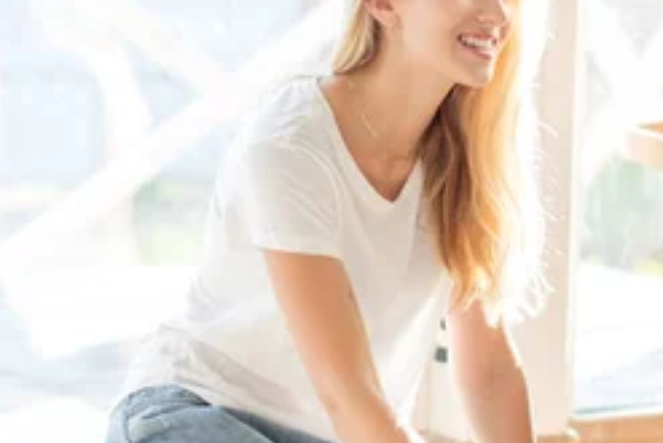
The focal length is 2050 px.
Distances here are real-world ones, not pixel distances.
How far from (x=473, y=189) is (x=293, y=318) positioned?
1.03 feet

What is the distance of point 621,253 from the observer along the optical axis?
3.34 m

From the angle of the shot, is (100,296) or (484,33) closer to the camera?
(484,33)

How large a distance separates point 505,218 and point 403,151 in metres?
0.13

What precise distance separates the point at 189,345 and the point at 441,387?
0.87 m

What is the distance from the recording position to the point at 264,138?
2.10 m

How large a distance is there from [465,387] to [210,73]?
0.82 m

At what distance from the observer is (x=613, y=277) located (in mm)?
3347

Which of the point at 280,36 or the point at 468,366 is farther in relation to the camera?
the point at 280,36

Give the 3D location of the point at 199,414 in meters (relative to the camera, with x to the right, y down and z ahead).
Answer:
(-0.14, 0.20, 2.15)

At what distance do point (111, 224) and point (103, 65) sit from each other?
0.22 meters

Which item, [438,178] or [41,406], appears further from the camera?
[41,406]

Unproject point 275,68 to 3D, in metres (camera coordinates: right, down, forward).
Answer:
(-0.08, -0.22, 2.98)

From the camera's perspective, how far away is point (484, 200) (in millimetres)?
2194

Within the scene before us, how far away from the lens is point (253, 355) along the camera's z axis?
2.18 m

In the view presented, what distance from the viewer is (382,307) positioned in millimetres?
2177

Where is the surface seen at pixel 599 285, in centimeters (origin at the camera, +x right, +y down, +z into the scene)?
(44, 11, 333)

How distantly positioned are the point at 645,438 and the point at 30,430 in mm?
982

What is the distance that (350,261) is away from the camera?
84.2 inches

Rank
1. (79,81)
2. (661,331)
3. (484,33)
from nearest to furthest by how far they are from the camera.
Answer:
(484,33)
(79,81)
(661,331)

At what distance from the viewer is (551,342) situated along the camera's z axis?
304 cm

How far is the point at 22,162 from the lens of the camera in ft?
9.26

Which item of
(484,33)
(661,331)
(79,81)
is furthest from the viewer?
(661,331)
